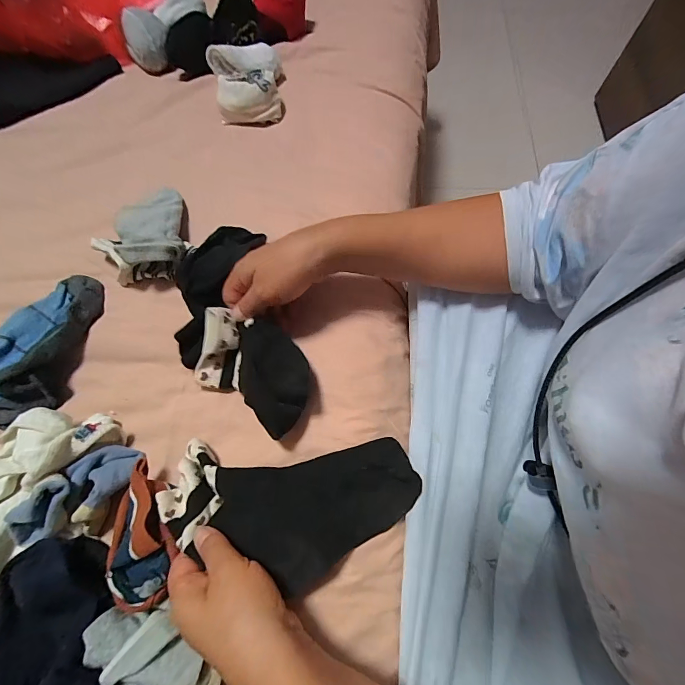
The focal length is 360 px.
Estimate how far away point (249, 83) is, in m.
0.454
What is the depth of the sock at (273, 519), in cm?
29.9
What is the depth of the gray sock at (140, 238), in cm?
38.9
